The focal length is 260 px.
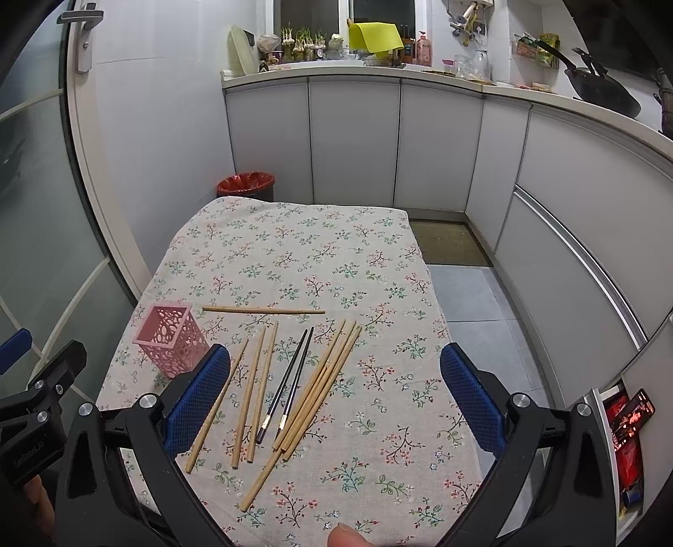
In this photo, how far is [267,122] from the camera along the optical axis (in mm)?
996

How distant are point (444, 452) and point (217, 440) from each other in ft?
0.94

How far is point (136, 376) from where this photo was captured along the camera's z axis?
1.026 ft

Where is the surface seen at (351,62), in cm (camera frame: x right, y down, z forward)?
(9.4, -130.8, 119.7)

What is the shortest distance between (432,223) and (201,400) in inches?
53.88

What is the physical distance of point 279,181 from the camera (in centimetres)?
118.5

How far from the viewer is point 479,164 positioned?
1002mm

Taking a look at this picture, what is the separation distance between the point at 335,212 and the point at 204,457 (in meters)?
0.63

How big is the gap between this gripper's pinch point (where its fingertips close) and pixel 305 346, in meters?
0.27

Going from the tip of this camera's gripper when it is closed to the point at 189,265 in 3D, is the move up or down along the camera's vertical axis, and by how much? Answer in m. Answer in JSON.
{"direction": "up", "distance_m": 0.059}

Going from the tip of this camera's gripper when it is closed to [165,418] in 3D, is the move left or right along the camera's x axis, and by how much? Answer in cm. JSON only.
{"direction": "left", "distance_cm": 5.5}

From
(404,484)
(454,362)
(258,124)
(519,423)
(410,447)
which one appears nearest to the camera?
(519,423)

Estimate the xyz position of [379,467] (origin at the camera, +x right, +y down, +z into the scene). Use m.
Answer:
(0.050, 0.223, 0.238)

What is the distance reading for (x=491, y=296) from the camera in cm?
87.4

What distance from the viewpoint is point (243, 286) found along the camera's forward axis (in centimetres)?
48.6

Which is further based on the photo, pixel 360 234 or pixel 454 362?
pixel 360 234

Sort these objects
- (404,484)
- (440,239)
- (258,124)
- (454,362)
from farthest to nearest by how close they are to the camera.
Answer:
1. (440,239)
2. (258,124)
3. (404,484)
4. (454,362)

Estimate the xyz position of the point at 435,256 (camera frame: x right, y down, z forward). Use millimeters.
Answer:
(430, -81, 1071)

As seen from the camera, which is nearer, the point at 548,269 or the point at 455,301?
the point at 548,269

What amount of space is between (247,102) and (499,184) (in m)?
1.14

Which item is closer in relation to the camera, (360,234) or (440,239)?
(360,234)

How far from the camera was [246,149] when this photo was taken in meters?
1.08

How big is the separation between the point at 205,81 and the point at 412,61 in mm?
1205

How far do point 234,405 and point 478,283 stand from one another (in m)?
0.96

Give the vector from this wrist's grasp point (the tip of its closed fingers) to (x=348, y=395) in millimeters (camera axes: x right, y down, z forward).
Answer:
(15, 123, 189)

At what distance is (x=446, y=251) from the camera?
43.21 inches

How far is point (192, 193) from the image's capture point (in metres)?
0.83
